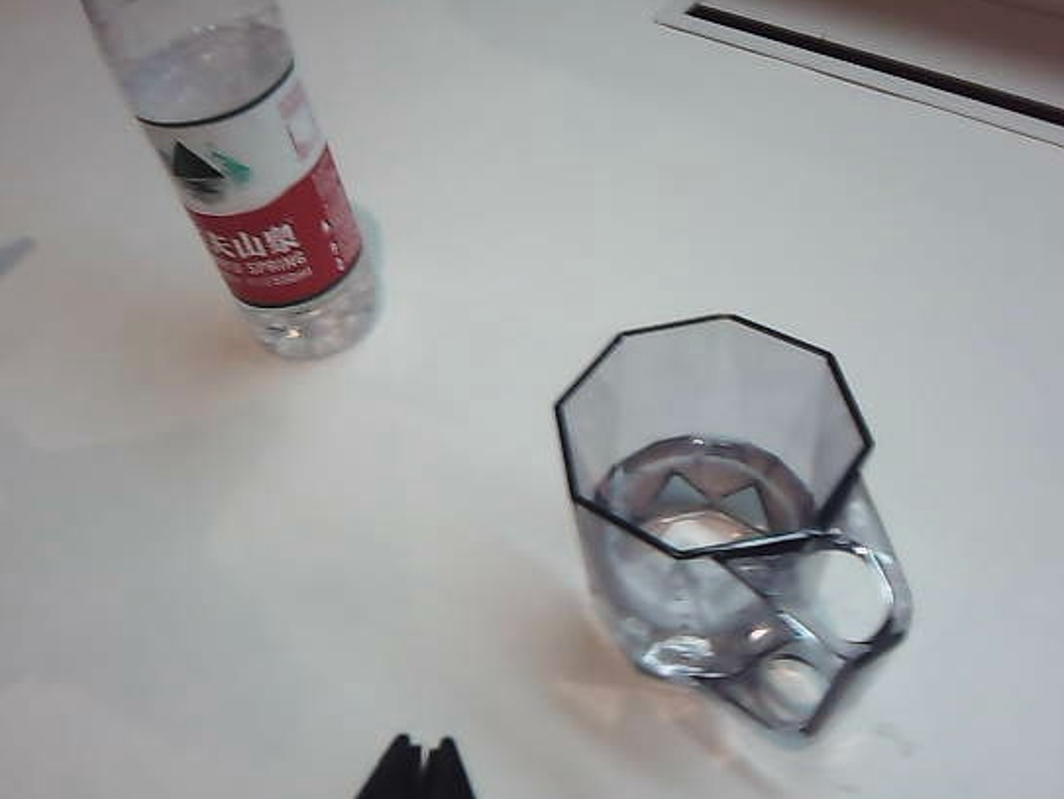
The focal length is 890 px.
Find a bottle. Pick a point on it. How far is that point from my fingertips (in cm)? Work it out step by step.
Where the fingertips would meet: pixel (428, 776), depth ≈ 9.6 cm
Bottle: pixel (189, 30), depth ≈ 28.0 cm
Ahead = object depth - fingertip depth = 28.0 - 9.6 = 18.4 cm
Right of the fingertips ≈ -9.2 cm
Down from the fingertips ≈ -16.2 cm
Total distance = sqrt(ahead^2 + right^2 + down^2) = sqrt(18.4^2 + (-9.2)^2 + (-16.2)^2) = 26.2 cm
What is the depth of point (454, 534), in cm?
34.2
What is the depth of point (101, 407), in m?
0.410
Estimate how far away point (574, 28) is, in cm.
55.7
